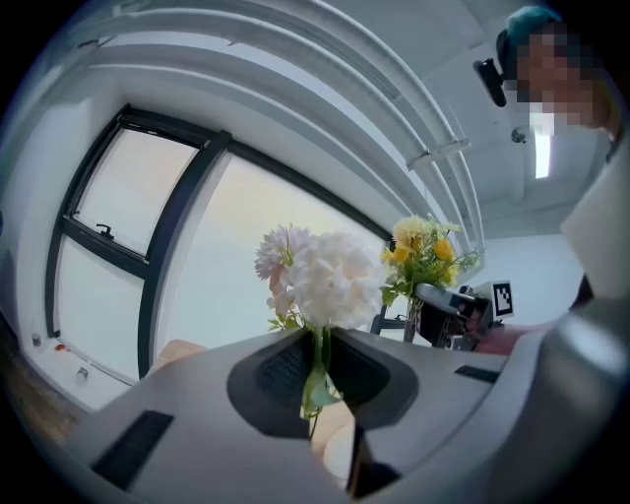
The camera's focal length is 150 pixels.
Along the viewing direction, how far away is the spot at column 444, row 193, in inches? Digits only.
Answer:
34.4
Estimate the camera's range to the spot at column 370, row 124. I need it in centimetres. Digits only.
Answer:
65.6
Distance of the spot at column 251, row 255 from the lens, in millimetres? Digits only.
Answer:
844
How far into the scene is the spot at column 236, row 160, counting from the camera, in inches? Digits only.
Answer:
31.6
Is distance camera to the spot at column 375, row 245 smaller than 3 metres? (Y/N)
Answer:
Y
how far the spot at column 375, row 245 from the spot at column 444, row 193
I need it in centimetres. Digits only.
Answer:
74.4
